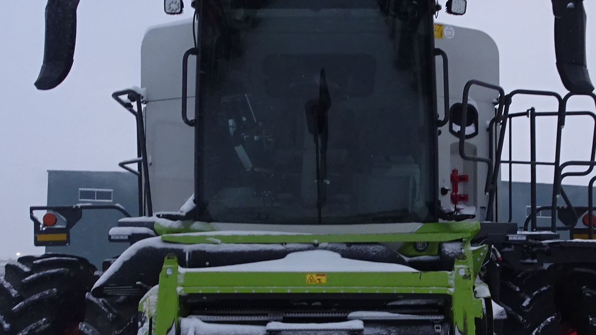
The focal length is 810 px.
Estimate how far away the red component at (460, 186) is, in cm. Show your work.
Edges: (457, 169), (457, 209)
Physical size: about 34.1 cm
Size in pixels = 209 - 169 = 40 px
Depth = focal length * physical size / size in pixels = 810 * 34.1 / 40 = 690.5 cm
